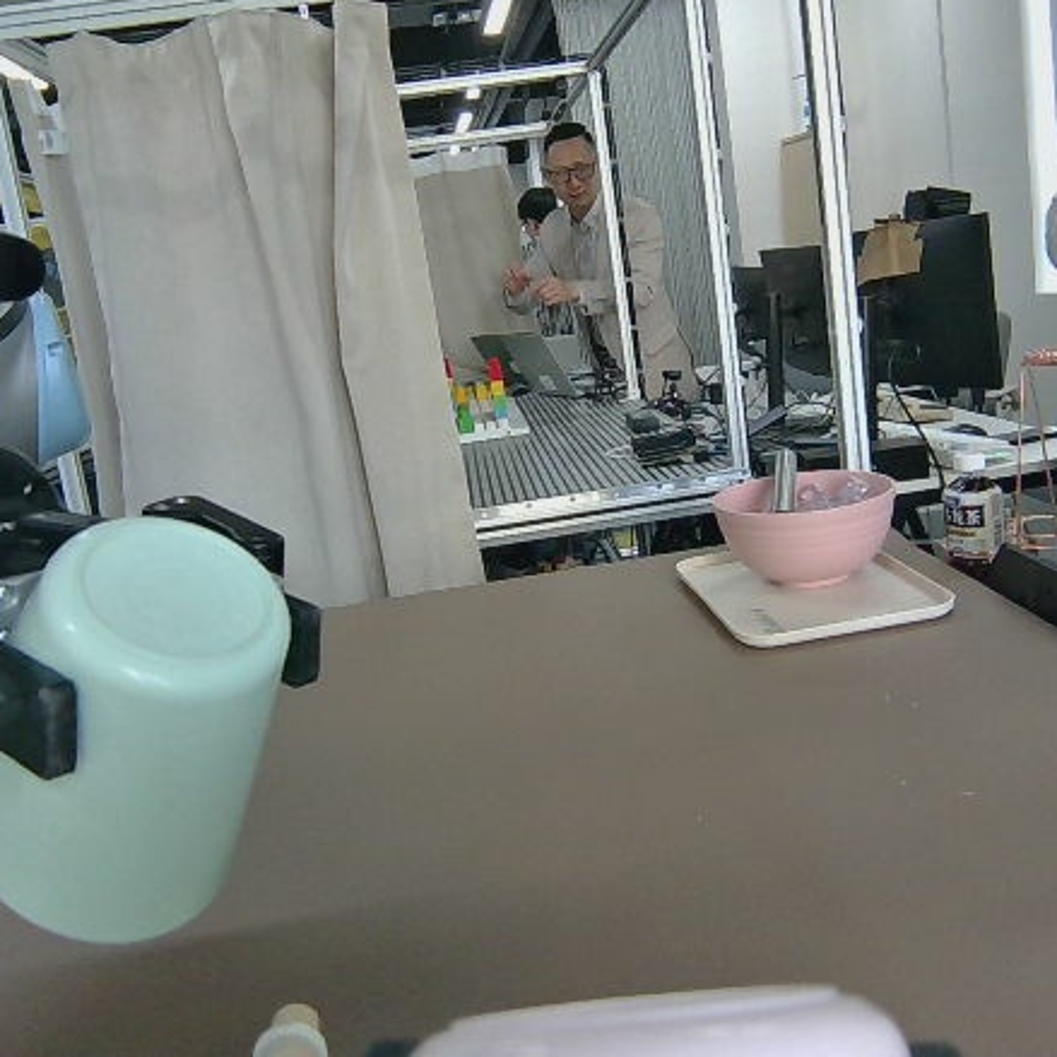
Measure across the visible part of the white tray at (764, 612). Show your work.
Physical span ~ 25.1 cm
Edges: (704, 600), (952, 600)
Span in the image = 952 - 704 = 248 px
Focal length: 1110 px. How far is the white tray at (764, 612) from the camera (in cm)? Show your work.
Depth = focal length * physical span / span in the image = 1110 * 25.1 / 248 = 112.3 cm
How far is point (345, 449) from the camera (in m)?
1.941
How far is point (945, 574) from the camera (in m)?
1.184
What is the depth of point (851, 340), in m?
1.366
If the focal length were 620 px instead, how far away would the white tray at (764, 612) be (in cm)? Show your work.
Depth = focal length * physical span / span in the image = 620 * 25.1 / 248 = 62.8 cm
